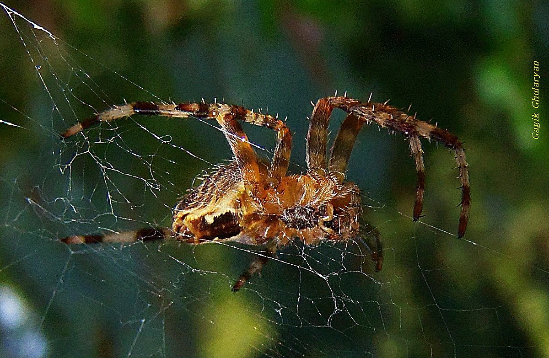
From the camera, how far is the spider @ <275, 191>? approximately 4.4 cm
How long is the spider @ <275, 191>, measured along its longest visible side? approximately 2.8 cm
